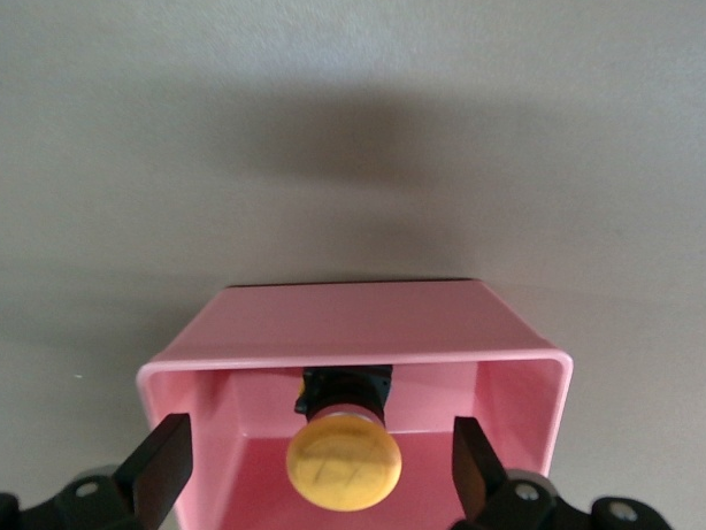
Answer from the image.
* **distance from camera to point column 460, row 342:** 15.3 centimetres
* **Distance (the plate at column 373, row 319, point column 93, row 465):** can't see any plate
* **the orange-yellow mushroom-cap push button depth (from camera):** 14.4 centimetres
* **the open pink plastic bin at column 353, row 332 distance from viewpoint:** 16.2 centimetres
